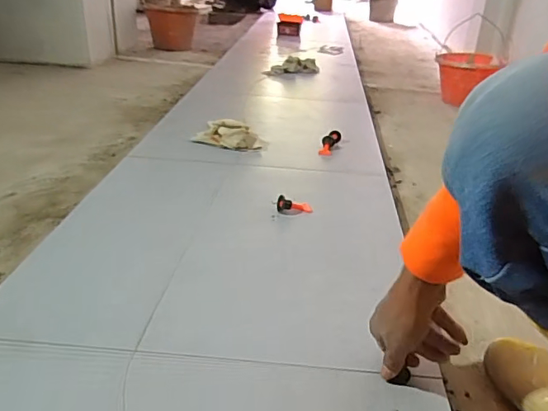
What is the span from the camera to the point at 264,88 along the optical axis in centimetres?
174.7

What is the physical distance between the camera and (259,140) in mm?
1226

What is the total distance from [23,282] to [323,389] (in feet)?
1.430

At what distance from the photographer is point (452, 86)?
5.358 feet

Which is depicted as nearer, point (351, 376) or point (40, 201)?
point (351, 376)

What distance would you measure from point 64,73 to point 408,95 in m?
1.276

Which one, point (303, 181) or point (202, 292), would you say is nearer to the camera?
point (202, 292)

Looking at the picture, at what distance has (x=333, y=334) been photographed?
2.093 feet

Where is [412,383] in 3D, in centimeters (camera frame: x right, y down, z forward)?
(16.4, 21.1, 58.5)

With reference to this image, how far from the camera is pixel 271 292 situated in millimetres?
707

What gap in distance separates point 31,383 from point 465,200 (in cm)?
49.7

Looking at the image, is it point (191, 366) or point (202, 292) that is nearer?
point (191, 366)

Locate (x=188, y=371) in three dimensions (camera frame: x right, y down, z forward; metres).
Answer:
(-0.098, 0.192, 0.578)

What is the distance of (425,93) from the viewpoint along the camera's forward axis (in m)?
1.885

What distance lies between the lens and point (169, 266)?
755 mm

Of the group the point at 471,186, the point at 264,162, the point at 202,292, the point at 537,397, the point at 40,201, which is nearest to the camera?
the point at 471,186

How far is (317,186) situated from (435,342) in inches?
20.68

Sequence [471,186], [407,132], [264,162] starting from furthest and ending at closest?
1. [407,132]
2. [264,162]
3. [471,186]

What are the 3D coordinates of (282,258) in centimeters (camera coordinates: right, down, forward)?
(1.4, 8.5, 79.5)

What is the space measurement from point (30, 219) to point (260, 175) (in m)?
0.452

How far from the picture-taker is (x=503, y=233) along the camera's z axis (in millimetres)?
300

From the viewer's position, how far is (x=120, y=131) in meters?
1.364

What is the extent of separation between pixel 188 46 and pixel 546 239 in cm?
231.7
